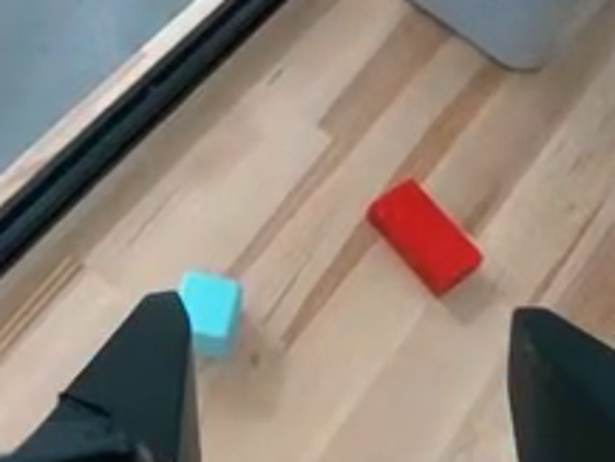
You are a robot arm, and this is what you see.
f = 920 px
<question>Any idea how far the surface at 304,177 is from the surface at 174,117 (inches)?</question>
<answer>3.3 inches.</answer>
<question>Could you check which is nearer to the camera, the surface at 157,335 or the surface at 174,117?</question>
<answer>The surface at 157,335.</answer>
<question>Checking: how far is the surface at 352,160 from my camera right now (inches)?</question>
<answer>20.3 inches.</answer>
